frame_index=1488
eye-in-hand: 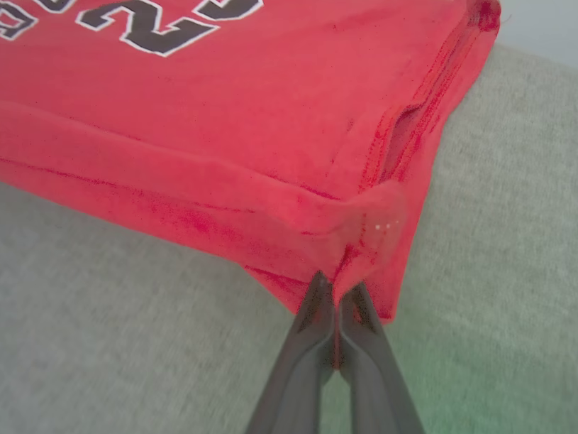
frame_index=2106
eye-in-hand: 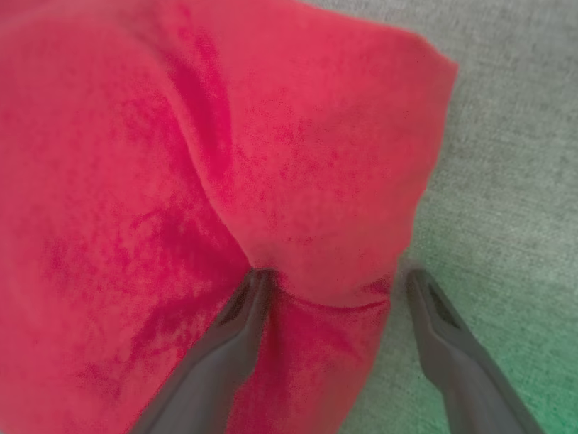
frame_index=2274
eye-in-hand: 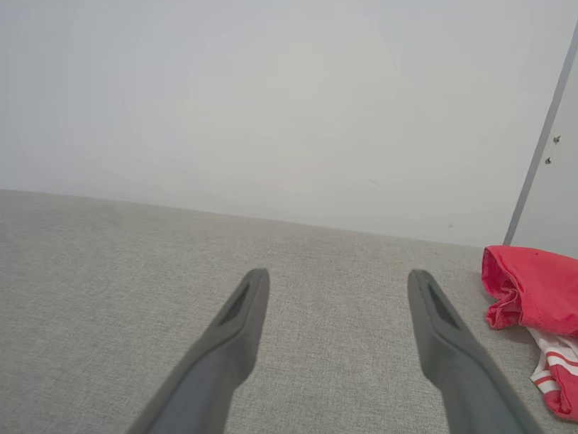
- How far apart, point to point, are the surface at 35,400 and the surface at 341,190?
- around 500 millimetres
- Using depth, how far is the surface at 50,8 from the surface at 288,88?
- around 397 millimetres
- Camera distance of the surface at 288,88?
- around 572 millimetres
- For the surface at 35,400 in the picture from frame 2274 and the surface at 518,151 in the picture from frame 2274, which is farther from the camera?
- the surface at 518,151 in the picture from frame 2274
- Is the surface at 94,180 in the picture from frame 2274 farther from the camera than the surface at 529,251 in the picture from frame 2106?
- yes
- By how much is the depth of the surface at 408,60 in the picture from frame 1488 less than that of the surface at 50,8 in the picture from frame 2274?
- 410 millimetres
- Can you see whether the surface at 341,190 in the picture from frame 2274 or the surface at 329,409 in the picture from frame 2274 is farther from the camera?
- the surface at 341,190 in the picture from frame 2274
